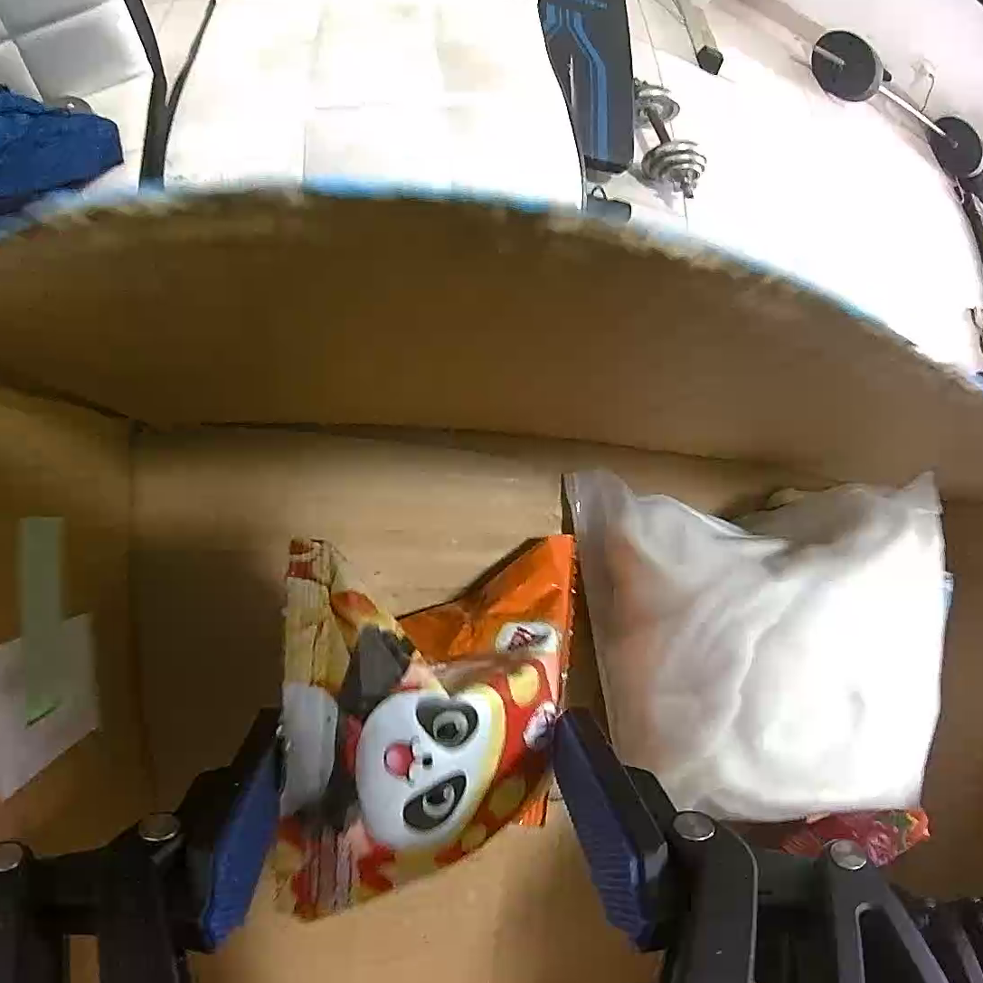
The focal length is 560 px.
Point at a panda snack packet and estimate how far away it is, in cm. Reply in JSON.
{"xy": [415, 725], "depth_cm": 10.0}
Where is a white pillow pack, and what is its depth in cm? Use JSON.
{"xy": [767, 656], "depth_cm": 11.2}
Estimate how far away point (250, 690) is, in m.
0.154
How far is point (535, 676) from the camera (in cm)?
11.0
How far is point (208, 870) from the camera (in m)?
0.067
